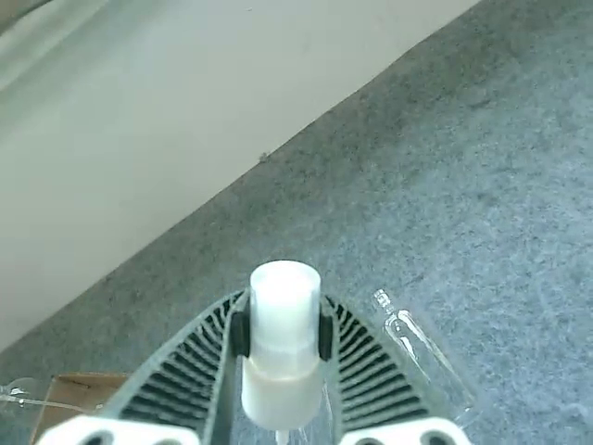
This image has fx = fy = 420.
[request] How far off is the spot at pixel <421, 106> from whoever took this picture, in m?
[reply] 0.443 metres
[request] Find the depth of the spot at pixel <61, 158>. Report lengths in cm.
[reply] 42.2 centimetres
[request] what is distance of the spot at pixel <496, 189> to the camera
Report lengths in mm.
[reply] 361 millimetres
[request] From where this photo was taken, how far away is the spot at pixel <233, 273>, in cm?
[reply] 45.3 centimetres
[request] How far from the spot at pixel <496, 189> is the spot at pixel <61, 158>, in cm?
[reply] 41.6 centimetres
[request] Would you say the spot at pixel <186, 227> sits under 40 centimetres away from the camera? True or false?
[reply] False
